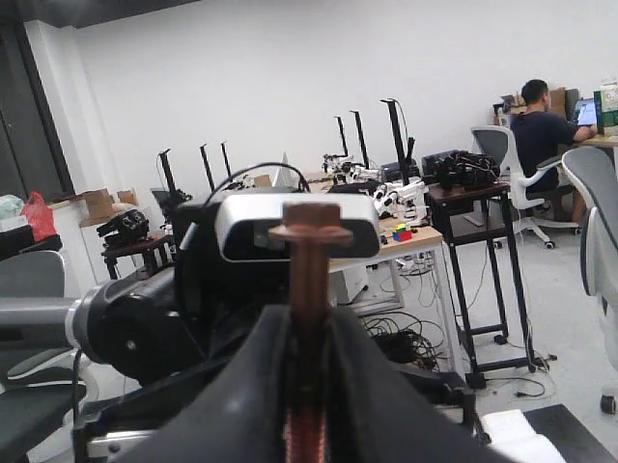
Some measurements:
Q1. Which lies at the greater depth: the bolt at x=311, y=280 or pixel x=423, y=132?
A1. Pixel x=423, y=132

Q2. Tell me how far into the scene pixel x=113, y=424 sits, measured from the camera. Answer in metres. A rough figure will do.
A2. About 0.2 metres

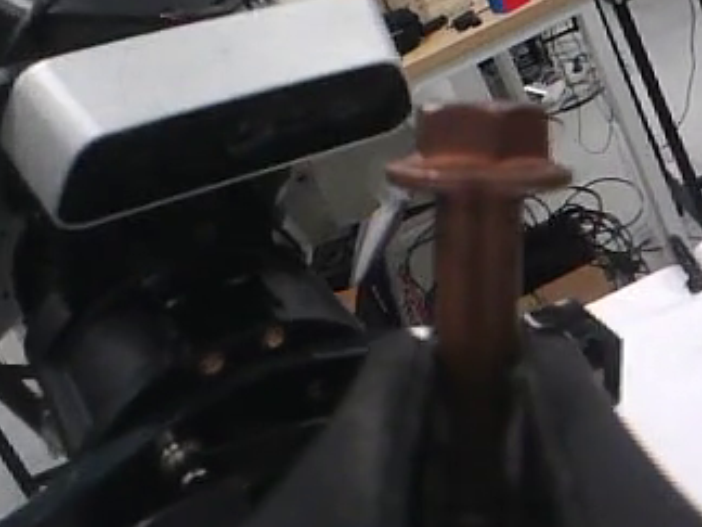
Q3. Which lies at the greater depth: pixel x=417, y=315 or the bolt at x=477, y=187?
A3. Pixel x=417, y=315

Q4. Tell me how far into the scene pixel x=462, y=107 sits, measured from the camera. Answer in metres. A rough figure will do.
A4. About 0.1 metres

